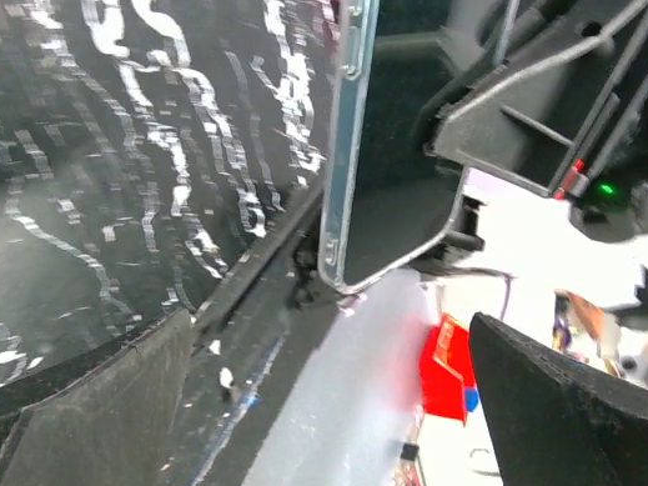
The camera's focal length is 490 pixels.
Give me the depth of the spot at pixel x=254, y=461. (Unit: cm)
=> about 41.2 cm
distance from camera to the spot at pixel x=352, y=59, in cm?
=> about 12.8 cm
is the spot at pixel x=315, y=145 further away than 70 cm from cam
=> no
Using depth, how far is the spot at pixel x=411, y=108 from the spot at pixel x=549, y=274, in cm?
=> about 38.1 cm
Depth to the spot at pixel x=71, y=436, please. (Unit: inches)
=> about 3.2 in
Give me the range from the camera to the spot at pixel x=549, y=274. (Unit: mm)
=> about 474 mm
